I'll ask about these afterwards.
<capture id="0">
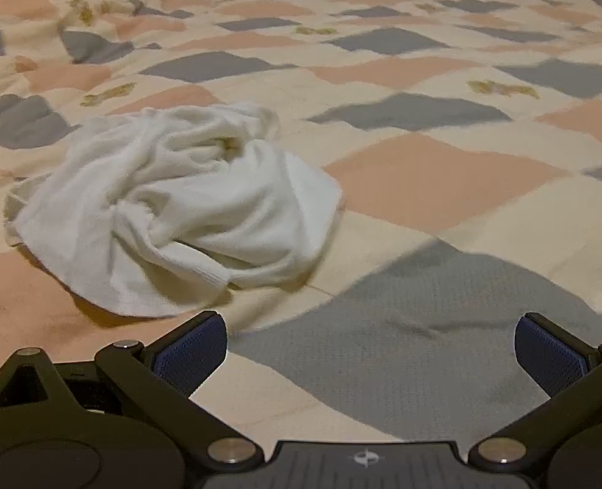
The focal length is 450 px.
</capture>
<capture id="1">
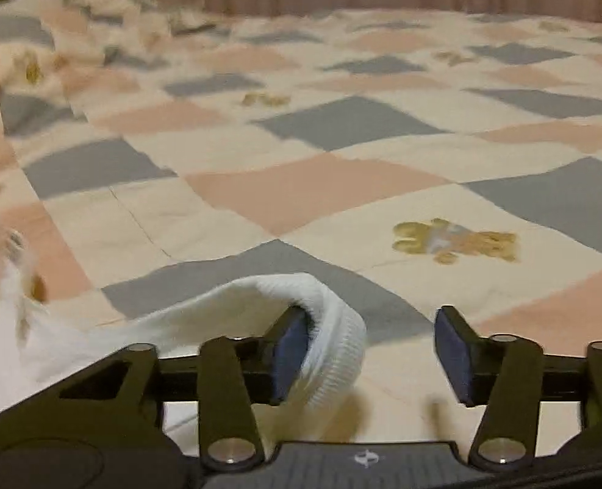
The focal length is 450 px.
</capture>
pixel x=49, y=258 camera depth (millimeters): 324
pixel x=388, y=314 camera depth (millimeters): 244
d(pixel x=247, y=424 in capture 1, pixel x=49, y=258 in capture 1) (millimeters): 321
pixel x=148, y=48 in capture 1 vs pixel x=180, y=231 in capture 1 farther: pixel x=148, y=48 in capture 1
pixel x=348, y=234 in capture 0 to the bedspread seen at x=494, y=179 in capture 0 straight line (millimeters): 120
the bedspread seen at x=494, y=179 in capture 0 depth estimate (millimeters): 306
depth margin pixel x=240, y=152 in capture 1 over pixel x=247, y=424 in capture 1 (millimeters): 373
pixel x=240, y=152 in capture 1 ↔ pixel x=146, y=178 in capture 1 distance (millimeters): 96
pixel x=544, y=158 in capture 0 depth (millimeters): 335
